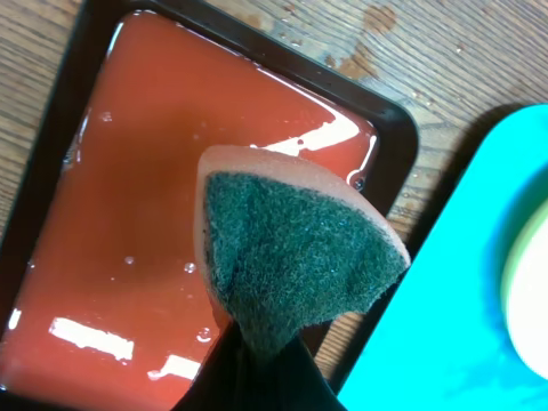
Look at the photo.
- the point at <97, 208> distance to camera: 21.8 cm
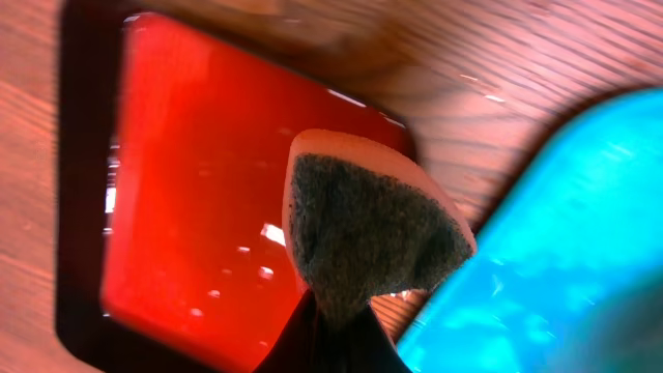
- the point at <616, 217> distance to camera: 17.1 cm
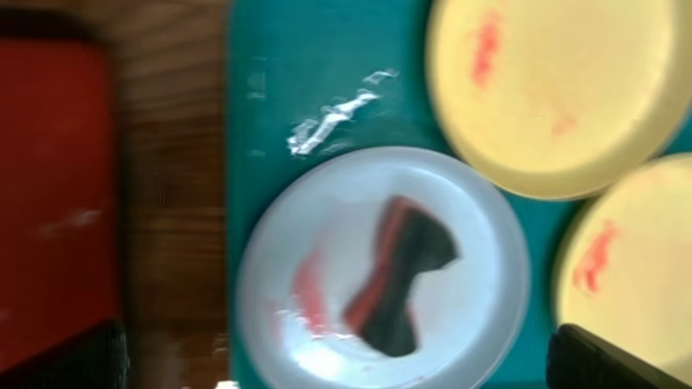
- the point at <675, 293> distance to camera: 33.6 cm
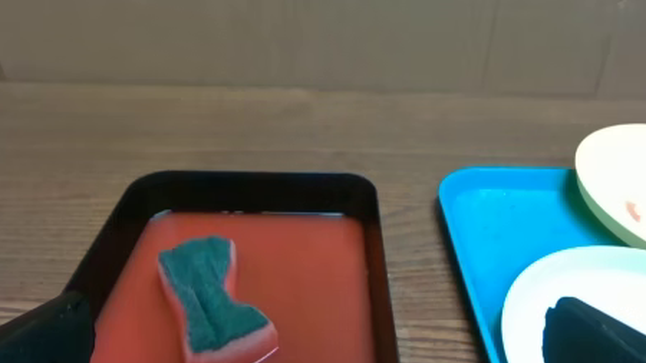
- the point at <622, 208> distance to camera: 37.3 cm
